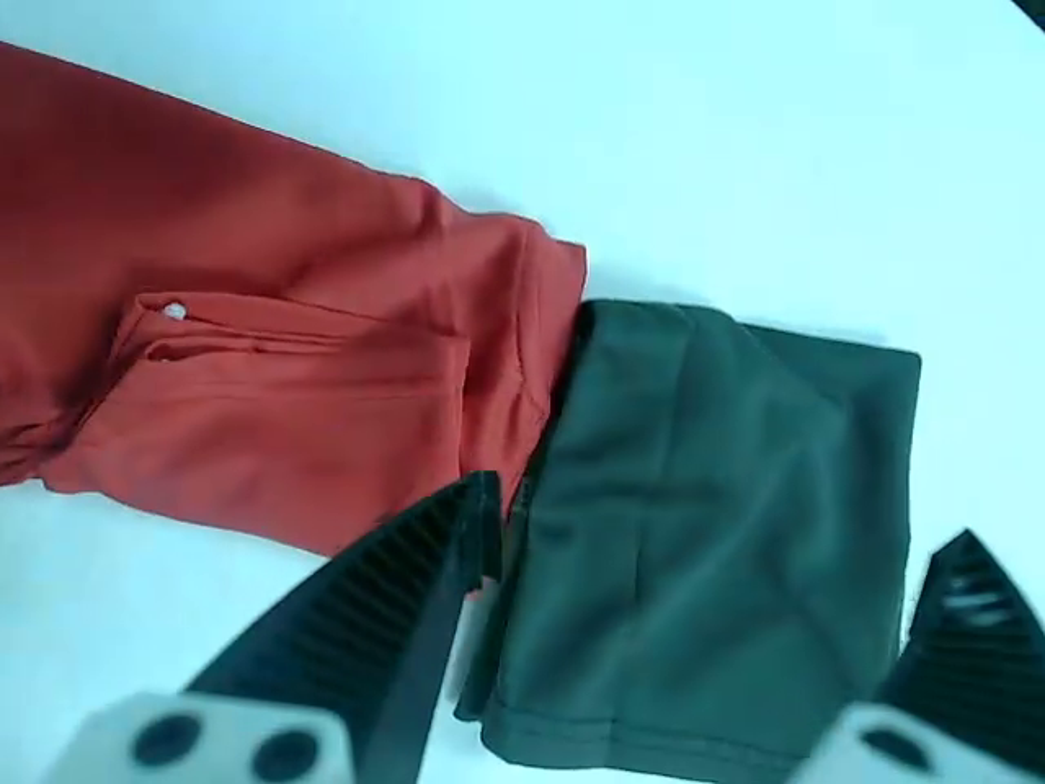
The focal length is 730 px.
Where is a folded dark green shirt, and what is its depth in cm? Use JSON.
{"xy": [735, 409], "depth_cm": 26.1}
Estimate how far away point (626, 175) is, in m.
0.277
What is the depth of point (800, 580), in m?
0.275
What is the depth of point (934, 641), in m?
0.090
